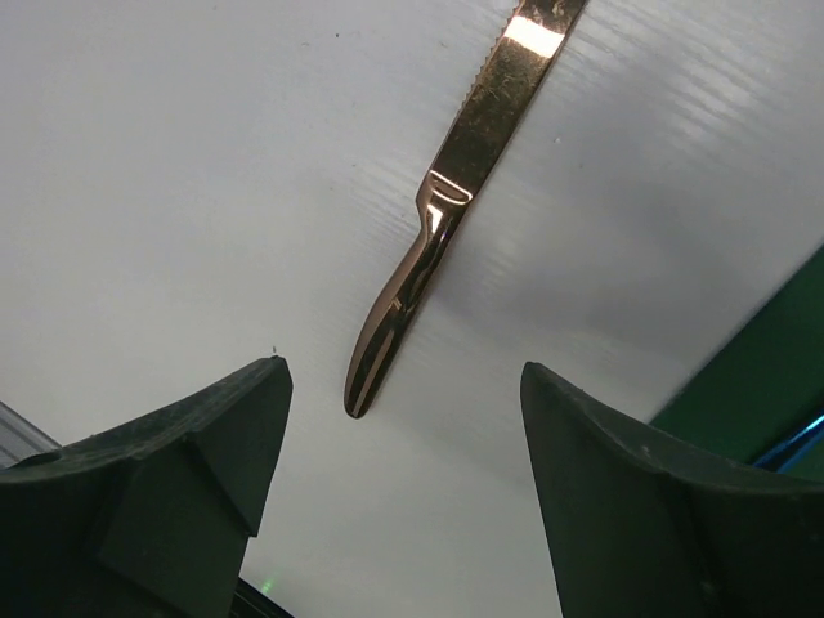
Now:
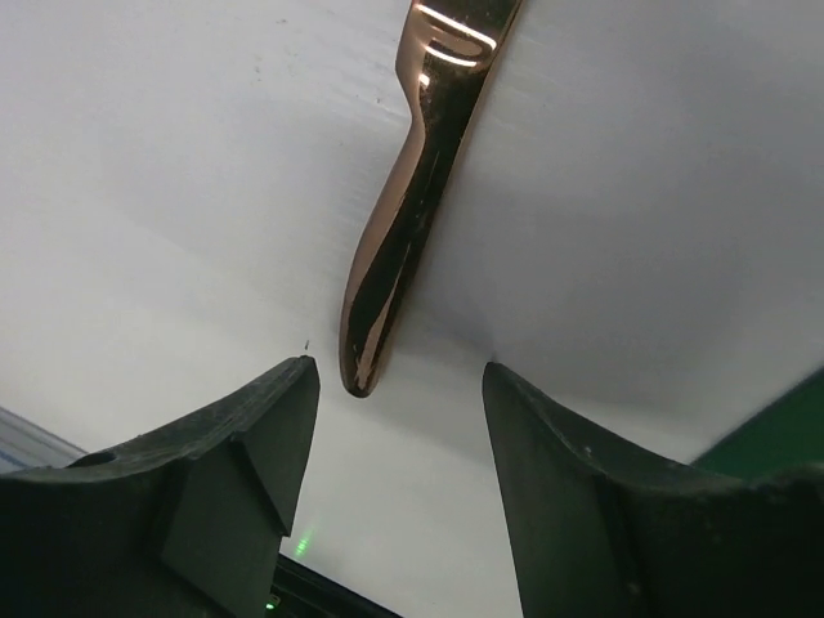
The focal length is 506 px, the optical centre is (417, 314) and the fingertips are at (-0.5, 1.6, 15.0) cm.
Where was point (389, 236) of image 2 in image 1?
[396, 297]
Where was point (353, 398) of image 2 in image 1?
[351, 419]
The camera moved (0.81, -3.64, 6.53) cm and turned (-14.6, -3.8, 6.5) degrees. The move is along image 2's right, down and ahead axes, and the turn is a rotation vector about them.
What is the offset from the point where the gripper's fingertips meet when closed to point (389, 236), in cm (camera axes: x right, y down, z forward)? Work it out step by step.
Same point in image 1: (396, 297)
Lens distortion: small
Corrected for the turn = (396, 297) rotated by (14.6, 3.8, -6.5) degrees = (420, 165)
Disparity in y = 165 − 236 = -71 px
Pixels from centre = 165 − 314 = -149 px
Depth = (focal length × move down − pixels from centre × move ahead) / disparity = (506 × (-3.64) − (-149) × 6.53) / (-71) = (-1841.84 − (-972.97)) / (-71) = -868.87 / (-71) = 12.2 cm
Right of the camera = (x − centre x) × depth / focal length = (389 − 417) × 12.2 / 506 = -0.7 cm
Down from the camera = (y − centre y) × depth / focal length = (236 − 314) × 12.2 / 506 = -1.9 cm
From the fingertips = (right, down, depth) − fingertips = (-0.7, -1.9, 12.2) − (-0.5, 1.6, 15.0) = (-0.2, -3.5, -2.8) cm
Would the fingertips close on that exact spot? no
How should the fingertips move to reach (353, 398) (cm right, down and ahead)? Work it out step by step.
Same point in image 1: (351, 419)
Lens distortion: small
Corrected for the turn = (351, 419) rotated by (14.6, 3.8, -6.5) degrees = (391, 293)
Disparity in y = 293 − 398 = -105 px
Pixels from centre = 293 − 314 = -21 px
Depth = (focal length × move down − pixels from centre × move ahead) / disparity = (506 × (-3.64) − (-21) × 6.53) / (-105) = (-1841.84 − (-137.13)) / (-105) = -1704.71 / (-105) = 16.2 cm
Right of the camera = (x − centre x) × depth / focal length = (353 − 417) × 16.2 / 506 = -2.0 cm
Down from the camera = (y − centre y) × depth / focal length = (398 − 314) × 16.2 / 506 = 2.7 cm
From the fingertips = (right, down, depth) − fingertips = (-2.0, 2.7, 16.2) − (-0.5, 1.6, 15.0) = (-1.5, 1.1, 1.2) cm
Would the fingertips close on that exact spot? maybe
